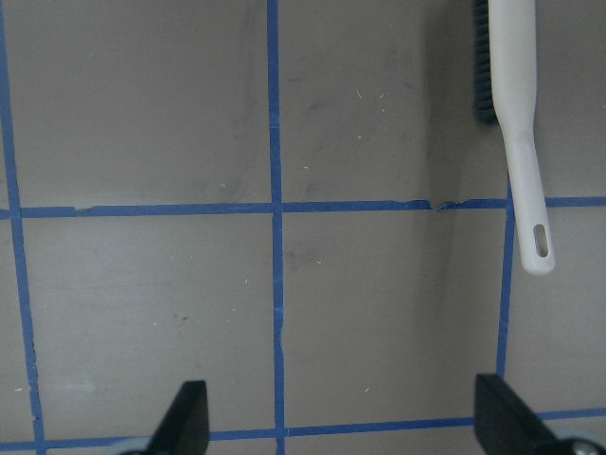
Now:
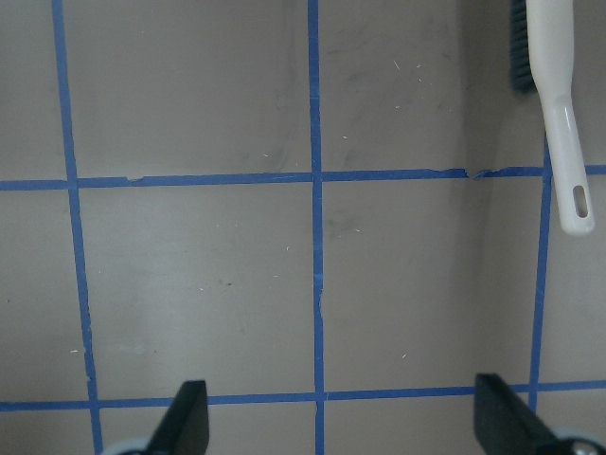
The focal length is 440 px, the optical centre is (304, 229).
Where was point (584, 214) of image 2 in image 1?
[544, 254]
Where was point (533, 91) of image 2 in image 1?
[496, 125]
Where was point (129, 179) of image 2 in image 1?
[77, 209]
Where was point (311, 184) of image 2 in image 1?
[270, 215]
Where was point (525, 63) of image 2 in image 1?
[488, 97]
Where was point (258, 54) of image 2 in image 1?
[215, 80]
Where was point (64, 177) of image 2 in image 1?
[7, 206]
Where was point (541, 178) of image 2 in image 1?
[504, 210]
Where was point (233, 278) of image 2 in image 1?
[189, 312]
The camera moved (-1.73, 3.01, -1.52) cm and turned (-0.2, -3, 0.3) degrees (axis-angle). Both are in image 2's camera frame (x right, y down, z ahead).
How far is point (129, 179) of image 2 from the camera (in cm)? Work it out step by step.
Same point in image 1: (77, 209)
Lens distortion: small
Without the rotation = (77, 209) rotated by (0.2, 3, -0.3) degrees = (105, 209)
Parallax in y = 209 − 179 = 30 px
Pixels from centre = 209 − 229 = -20 px
Depth = (focal length × move down − pixels from centre × move ahead) / parallax = (440 × 3.01 − (-20) × (-1.52)) / 30 = (1324.4 − 30.4) / 30 = 1294 / 30 = 43.1 cm
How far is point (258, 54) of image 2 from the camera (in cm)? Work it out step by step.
Same point in image 1: (215, 80)
Lens distortion: small
Without the rotation = (215, 80) rotated by (0.2, 3, -0.3) degrees = (238, 80)
Parallax in y = 80 − 54 = 26 px
Pixels from centre = 80 − 229 = -149 px
Depth = (focal length × move down − pixels from centre × move ahead) / parallax = (440 × 3.01 − (-149) × (-1.52)) / 26 = (1324.4 − 226.48) / 26 = 1097.92 / 26 = 42.2 cm
